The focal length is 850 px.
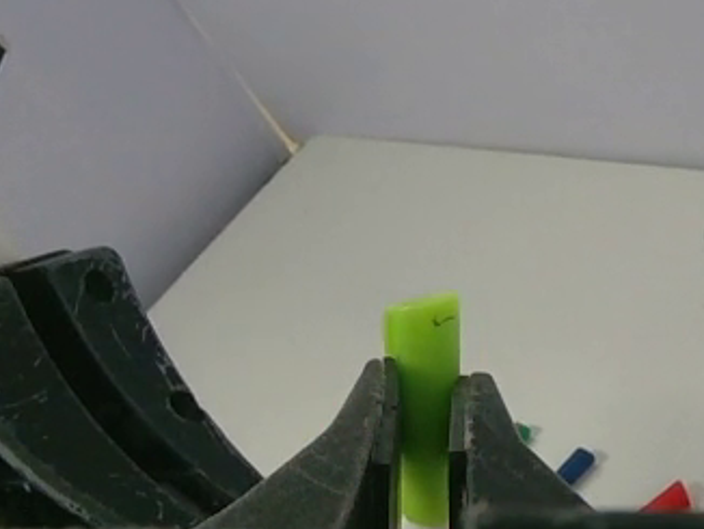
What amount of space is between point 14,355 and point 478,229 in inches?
19.67

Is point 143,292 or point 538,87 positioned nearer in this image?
point 538,87

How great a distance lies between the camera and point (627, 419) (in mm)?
458

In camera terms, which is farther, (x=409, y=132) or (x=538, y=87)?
(x=409, y=132)

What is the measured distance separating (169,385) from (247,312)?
1.754 ft

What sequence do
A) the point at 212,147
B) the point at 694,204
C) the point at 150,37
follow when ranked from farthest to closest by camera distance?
1. the point at 212,147
2. the point at 150,37
3. the point at 694,204

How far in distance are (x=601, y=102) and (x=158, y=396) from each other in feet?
1.534

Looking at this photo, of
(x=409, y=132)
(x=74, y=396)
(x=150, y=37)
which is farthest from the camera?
(x=150, y=37)

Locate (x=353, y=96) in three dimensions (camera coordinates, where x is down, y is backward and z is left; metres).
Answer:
(-0.153, -0.783, -0.003)

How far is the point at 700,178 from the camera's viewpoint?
0.556 meters

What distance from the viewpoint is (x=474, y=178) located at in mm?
693

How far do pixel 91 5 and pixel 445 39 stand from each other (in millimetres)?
353

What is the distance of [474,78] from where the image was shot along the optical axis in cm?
65.3

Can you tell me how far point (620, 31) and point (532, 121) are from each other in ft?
0.445

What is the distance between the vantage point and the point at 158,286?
0.892 metres

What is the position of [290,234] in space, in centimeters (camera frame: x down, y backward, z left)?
(-2.7, -78.1, 5.3)

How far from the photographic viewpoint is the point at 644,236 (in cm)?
54.7

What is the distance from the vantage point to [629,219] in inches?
22.23

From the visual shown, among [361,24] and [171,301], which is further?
[171,301]

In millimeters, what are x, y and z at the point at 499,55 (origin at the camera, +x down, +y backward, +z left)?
(-152, -610, -108)

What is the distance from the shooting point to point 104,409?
7.29 inches

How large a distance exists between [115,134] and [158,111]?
4.9cm

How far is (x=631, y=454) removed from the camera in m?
0.441
